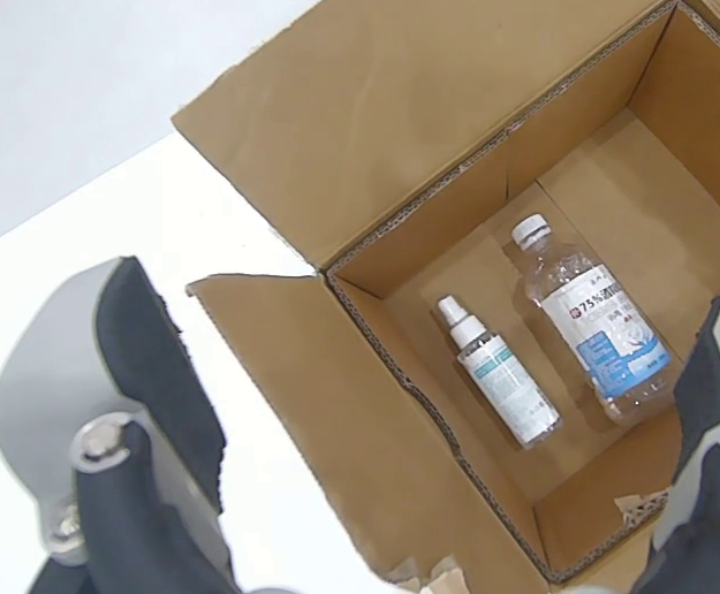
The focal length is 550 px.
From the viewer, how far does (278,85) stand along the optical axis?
0.950ft

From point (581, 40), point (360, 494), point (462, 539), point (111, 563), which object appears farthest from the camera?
point (581, 40)

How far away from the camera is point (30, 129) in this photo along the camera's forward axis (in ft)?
4.527

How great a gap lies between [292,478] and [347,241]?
258mm

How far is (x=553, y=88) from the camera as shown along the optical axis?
1.075 ft

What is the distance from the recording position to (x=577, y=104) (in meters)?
0.374

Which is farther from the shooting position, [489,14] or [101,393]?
[489,14]

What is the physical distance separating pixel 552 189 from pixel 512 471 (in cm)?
24.9

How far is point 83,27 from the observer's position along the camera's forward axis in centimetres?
138.5

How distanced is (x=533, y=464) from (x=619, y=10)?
1.142ft

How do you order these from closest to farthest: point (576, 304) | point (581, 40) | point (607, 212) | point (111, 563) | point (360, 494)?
point (111, 563) → point (360, 494) → point (581, 40) → point (576, 304) → point (607, 212)

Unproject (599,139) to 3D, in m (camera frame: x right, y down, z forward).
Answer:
(0.215, -0.142, 0.467)

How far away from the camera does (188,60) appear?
130.9 centimetres

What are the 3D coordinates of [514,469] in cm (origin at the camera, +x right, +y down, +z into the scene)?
(13.0, 14.5, 45.4)

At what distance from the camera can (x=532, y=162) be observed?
0.425 meters

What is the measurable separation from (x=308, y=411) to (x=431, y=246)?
0.784 feet

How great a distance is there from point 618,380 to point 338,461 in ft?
0.832

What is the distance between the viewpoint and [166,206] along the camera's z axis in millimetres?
566

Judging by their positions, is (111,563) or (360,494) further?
(360,494)

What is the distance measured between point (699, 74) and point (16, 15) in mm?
1644

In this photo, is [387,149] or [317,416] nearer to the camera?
[317,416]

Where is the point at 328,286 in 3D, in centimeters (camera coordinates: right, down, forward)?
(-1.9, -0.7, 35.6)

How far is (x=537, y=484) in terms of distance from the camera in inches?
17.67
